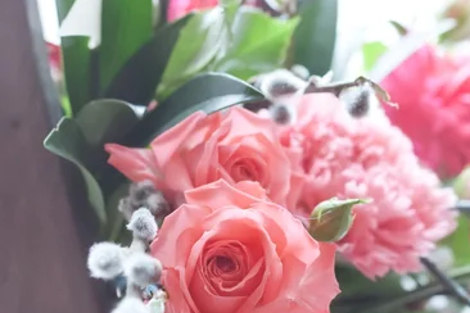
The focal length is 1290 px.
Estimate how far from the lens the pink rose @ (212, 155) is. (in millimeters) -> ~477 mm.
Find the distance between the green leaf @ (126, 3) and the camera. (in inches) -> ~21.0 in.
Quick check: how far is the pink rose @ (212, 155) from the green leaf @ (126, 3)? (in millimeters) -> ~95 mm.
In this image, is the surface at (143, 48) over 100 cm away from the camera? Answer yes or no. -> No.
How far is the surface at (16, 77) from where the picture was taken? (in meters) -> ~0.479 m.
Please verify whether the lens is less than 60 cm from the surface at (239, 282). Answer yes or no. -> Yes.
